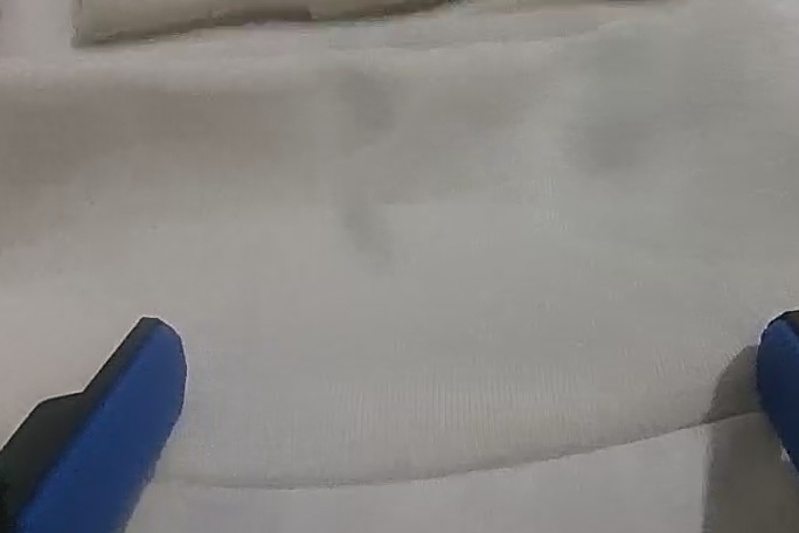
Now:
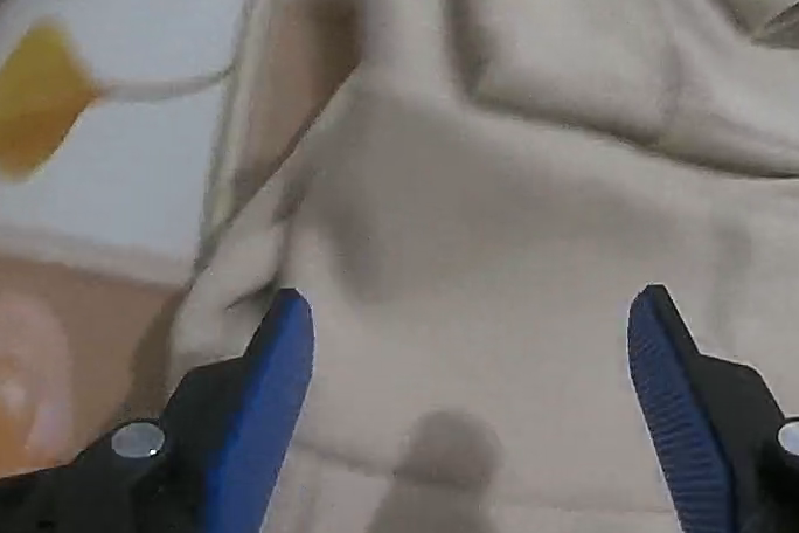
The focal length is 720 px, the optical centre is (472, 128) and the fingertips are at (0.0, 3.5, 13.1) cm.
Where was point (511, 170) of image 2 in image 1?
[41, 109]
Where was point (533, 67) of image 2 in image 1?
out of view
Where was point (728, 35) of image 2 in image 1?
out of view
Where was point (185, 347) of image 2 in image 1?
out of view
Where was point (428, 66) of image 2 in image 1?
[48, 27]
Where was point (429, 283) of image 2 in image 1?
out of view
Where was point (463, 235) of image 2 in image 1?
[7, 187]
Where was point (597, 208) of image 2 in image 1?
[151, 114]
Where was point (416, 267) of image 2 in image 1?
out of view
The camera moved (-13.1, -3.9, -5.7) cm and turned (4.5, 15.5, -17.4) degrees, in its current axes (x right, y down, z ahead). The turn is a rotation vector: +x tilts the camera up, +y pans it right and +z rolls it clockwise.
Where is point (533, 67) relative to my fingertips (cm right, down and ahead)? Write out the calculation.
Same point in image 1: out of view, so can't triangulate
Estimated depth ≈ 19.9 cm
Right of the camera = (x − centre x) × depth ÷ focal length = (533 − 472) × 19.9 ÷ 720 = 1.7 cm
Down from the camera = (y − centre y) × depth ÷ focal length = (67 − 128) × 19.9 ÷ 720 = -1.7 cm
From the fingertips = (right, down, depth) − fingertips = (1.7, -1.7, 19.9) − (0.0, 3.5, 13.1) = (1.7, -5.2, 6.8) cm
Would closing now pinch that exact spot? no
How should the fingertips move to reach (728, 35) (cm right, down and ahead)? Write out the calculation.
Same point in image 1: out of view, so can't triangulate
Estimated depth ≈ 25.2 cm
Right of the camera ≈ 9.4 cm
Down from the camera ≈ -3.4 cm
From the fingertips = (right, down, depth) − fingertips = (9.4, -3.4, 25.2) − (0.0, 3.5, 13.1) = (9.4, -6.9, 12.1) cm
Would closing now pinch that exact spot? no
